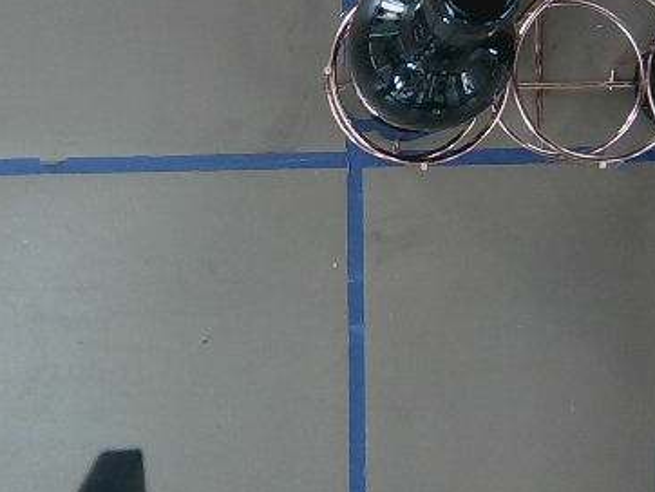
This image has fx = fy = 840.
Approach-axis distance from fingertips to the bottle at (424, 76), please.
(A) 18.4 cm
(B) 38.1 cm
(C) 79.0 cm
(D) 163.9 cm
(A)
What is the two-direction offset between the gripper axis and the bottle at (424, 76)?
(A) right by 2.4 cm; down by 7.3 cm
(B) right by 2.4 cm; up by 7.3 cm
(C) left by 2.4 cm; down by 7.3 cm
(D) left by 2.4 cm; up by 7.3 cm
(B)
